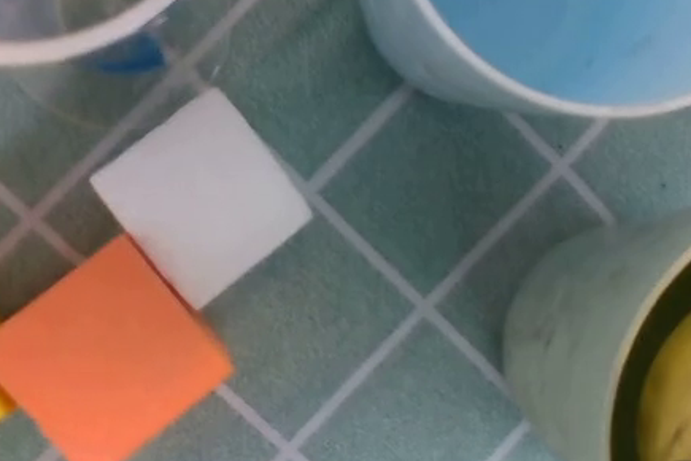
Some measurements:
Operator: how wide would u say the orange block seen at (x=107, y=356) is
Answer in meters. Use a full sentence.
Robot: For the orange block seen at (x=107, y=356), the width is 0.036 meters.
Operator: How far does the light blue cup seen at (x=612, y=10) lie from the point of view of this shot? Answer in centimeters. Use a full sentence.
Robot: From the viewpoint of this photo, the light blue cup seen at (x=612, y=10) is 21.3 centimeters away.
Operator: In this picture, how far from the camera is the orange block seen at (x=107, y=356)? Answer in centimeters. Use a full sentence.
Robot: The camera sees the orange block seen at (x=107, y=356) at a depth of 19.7 centimeters.
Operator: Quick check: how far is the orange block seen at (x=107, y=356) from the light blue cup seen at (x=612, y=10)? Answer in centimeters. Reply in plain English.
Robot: Straight-line distance, the orange block seen at (x=107, y=356) to the light blue cup seen at (x=612, y=10): 13.1 centimeters.
